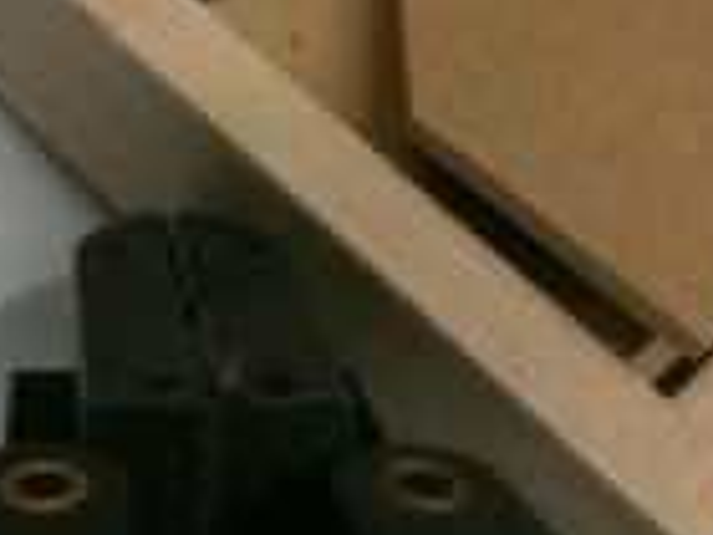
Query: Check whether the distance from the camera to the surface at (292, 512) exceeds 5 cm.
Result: Yes
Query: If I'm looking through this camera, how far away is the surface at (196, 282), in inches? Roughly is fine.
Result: It's about 3 in away.
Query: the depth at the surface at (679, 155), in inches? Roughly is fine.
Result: 4 in or so.
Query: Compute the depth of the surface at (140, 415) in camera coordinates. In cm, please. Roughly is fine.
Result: Maybe 7 cm.
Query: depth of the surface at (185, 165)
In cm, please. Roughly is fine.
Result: Depth: 10 cm.
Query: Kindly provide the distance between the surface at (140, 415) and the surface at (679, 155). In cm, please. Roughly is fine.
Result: That's roughly 6 cm.
